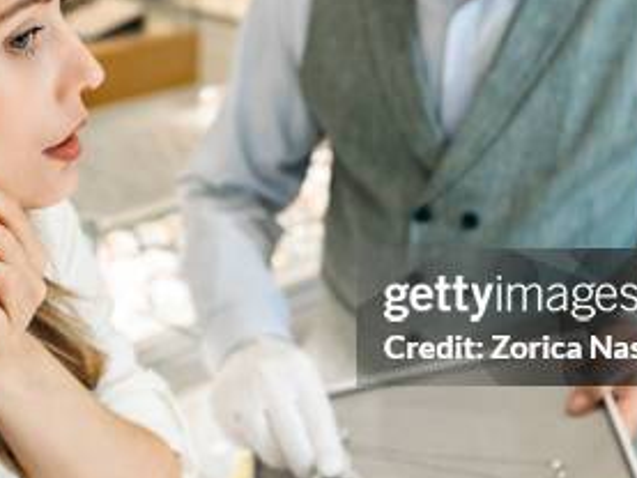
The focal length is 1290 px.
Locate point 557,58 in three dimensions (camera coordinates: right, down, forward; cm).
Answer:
(29, -22, 158)

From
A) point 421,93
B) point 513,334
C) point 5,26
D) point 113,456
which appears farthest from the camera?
point 421,93

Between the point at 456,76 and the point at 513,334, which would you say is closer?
the point at 513,334

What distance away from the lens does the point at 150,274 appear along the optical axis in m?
2.11

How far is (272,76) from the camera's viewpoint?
1765mm

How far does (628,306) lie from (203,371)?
0.61 metres

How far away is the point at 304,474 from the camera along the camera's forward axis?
1312 millimetres

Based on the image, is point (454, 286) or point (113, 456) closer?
point (113, 456)

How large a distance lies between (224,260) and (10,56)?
2.54ft

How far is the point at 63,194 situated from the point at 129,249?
4.19ft

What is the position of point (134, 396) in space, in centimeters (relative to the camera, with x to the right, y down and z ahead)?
(-17, 14, 118)

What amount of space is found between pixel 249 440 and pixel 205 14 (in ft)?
16.5

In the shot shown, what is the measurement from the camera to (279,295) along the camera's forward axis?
1627 millimetres

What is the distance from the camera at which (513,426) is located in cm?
134

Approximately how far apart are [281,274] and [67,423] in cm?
111

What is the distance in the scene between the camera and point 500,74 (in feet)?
5.20

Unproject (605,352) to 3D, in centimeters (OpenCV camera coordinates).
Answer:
(29, 11, 134)

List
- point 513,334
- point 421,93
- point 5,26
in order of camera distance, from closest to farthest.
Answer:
1. point 5,26
2. point 513,334
3. point 421,93

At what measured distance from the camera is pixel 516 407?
1368mm

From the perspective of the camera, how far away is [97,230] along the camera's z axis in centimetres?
223

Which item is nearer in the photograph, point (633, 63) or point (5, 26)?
point (5, 26)

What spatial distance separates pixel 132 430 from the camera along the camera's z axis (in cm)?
110

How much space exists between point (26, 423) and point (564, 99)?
856mm
